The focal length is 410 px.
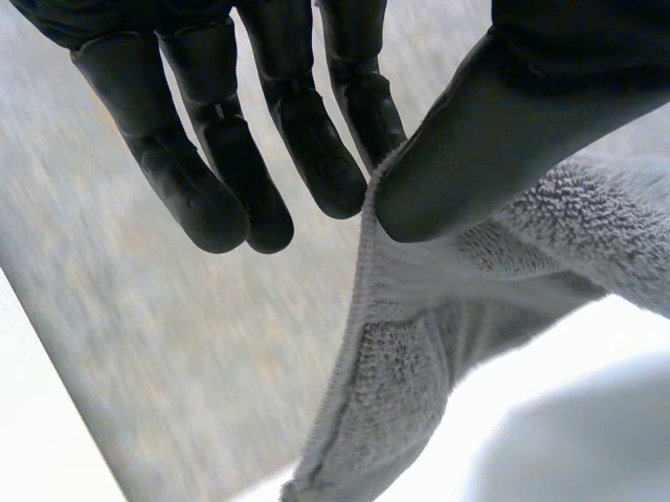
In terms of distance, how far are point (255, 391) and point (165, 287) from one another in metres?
0.205

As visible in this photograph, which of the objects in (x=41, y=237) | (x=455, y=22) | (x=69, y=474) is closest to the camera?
(x=69, y=474)

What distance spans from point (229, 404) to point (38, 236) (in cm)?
36.6

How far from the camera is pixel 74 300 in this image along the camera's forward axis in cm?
58.5

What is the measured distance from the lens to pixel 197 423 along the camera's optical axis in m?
0.604

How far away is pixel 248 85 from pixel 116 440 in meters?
0.560

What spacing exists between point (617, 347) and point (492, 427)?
18.9cm

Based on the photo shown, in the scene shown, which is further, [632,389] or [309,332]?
[309,332]

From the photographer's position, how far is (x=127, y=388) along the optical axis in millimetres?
592

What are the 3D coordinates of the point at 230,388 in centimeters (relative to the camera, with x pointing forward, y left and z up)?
(61.1, 15.7, -20.0)

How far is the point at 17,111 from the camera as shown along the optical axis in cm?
58.1

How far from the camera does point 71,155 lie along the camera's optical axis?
1.929ft

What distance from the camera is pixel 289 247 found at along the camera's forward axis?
0.625 meters

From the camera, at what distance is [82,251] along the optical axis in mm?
587

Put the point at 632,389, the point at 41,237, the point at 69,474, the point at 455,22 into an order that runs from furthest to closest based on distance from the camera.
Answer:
1. the point at 455,22
2. the point at 41,237
3. the point at 69,474
4. the point at 632,389

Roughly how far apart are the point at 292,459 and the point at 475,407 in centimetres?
28.7

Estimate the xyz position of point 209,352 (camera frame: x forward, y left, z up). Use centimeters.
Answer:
(60.8, 18.7, -14.6)

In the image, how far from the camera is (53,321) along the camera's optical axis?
1.906 feet

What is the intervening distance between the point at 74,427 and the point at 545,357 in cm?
64.6

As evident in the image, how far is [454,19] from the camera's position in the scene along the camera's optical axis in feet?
2.184

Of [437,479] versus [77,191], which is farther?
[77,191]

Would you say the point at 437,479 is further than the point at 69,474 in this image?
No

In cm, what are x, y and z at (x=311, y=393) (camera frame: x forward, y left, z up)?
(62.5, 3.7, -21.3)
